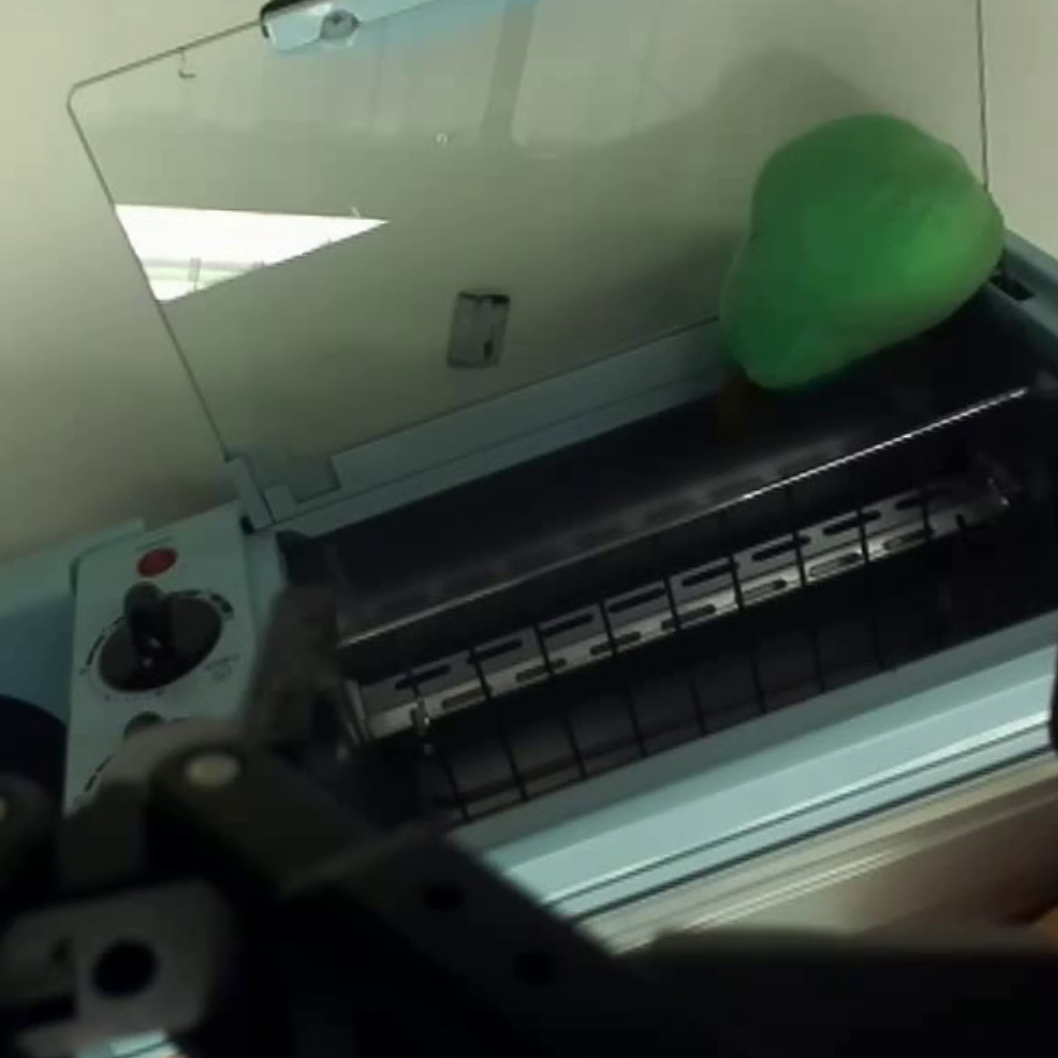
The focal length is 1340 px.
**For the pear at column 863, row 257, the stationary target, which direction must the lowered oven door at column 572, row 191 be moved horizontally in the image?**
Right

**Would a finger opening of 200 mm be wide enough for the pear at column 863, row 257? (yes/no)**
Yes

